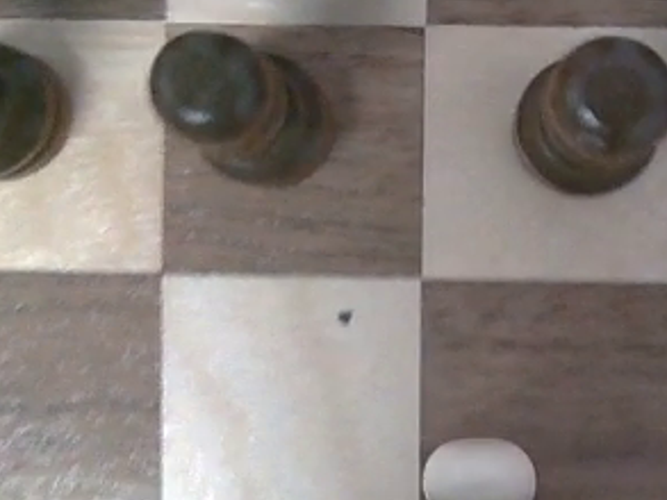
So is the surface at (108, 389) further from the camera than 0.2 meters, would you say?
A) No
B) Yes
A
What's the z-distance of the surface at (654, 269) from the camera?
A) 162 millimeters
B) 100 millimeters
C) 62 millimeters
B
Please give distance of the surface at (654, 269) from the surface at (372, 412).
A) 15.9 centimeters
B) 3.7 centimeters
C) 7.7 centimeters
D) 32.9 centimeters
B
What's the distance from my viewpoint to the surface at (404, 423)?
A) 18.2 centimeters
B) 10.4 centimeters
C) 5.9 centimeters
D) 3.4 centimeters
B
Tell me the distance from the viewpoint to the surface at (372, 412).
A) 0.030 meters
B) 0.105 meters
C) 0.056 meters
B
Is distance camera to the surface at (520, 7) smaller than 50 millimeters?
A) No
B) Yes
A
